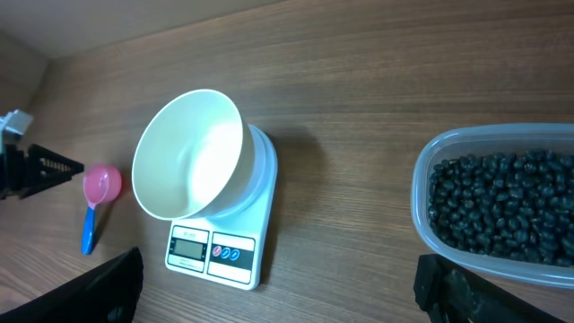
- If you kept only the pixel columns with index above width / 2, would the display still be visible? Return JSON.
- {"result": "no"}
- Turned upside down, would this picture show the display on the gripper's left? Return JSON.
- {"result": "no"}
